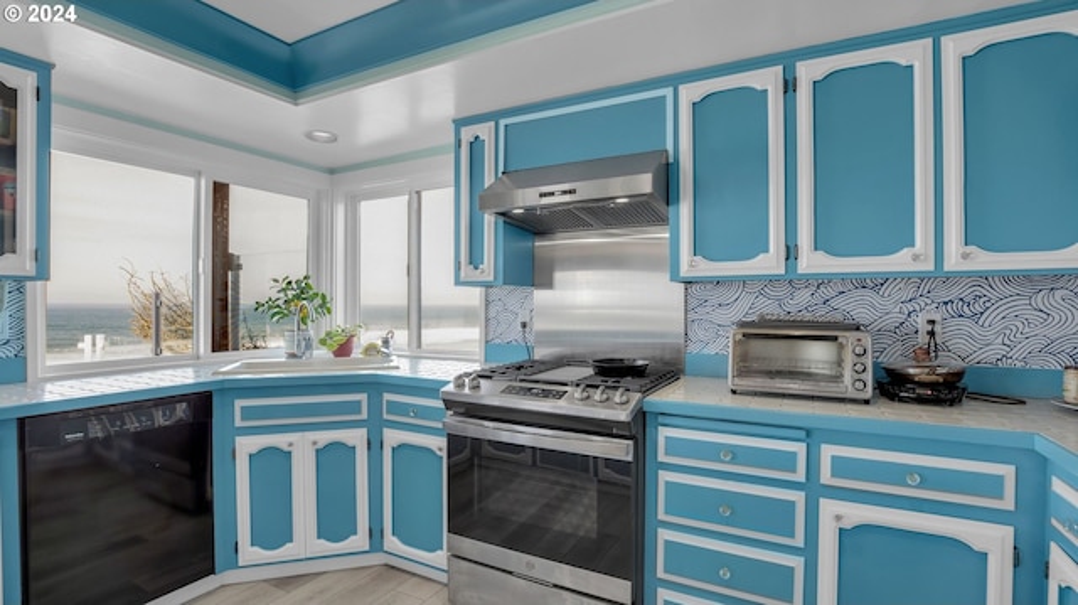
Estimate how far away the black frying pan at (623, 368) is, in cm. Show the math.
Edges: (591, 366), (649, 366)
Physical size ≈ 24.6 cm
Size in pixels = 649 − 591 = 58 px
Focal length ≈ 520 px
Depth = focal length × physical size / size in pixels = 520 × 24.6 / 58 = 220.6 cm
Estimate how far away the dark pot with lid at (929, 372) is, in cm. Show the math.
Edges: (883, 369), (965, 371)
Physical size ≈ 27.8 cm
Size in pixels = √((965 − 883)² + (371 − 369)²) = 82 px
Depth = focal length × physical size / size in pixels = 520 × 27.8 / 82 = 176.3 cm
